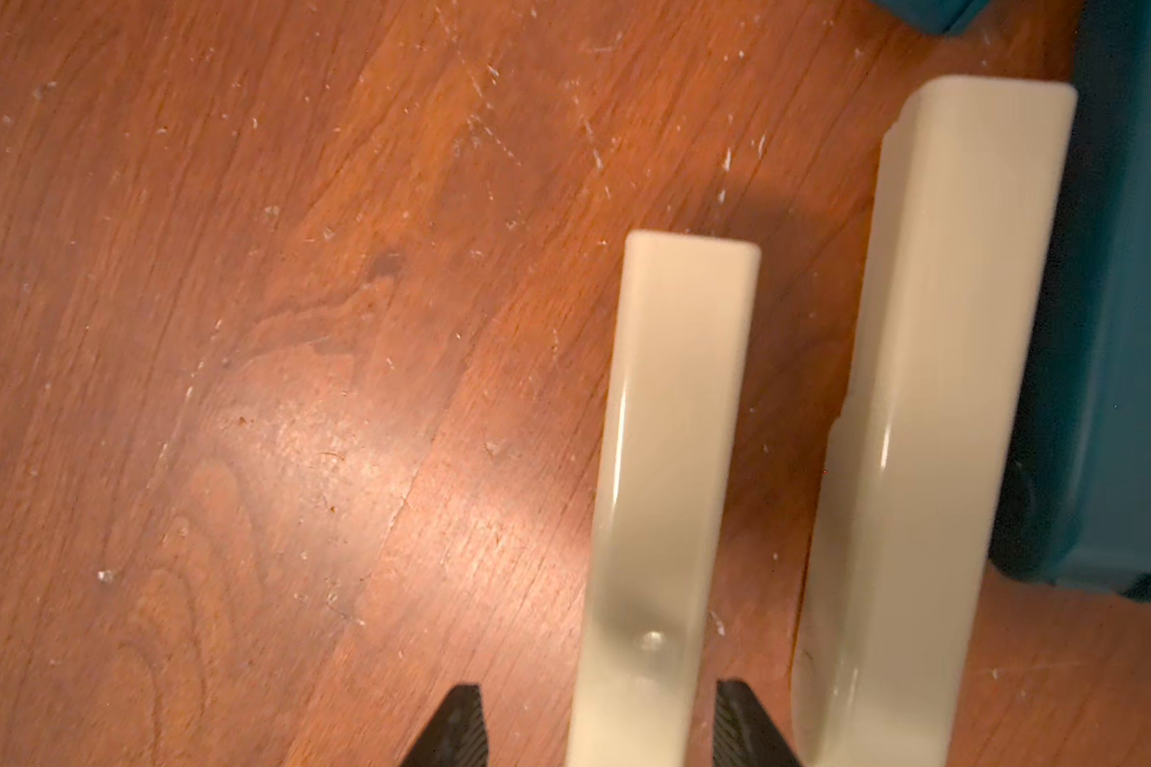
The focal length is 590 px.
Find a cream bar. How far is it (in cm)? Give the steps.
Pixel: (664, 463)
Opposite edges: (592, 545), (713, 563)
Apparent size = √((713 − 592)² + (563 − 545)²) = 122 px
Real size ≈ 2.5 cm
Distance = focal length × real size ÷ apparent size = 590 × 2.5 ÷ 122 = 12.1 cm
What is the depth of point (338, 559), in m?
0.168
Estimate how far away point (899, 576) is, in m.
0.119
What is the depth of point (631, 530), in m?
0.119
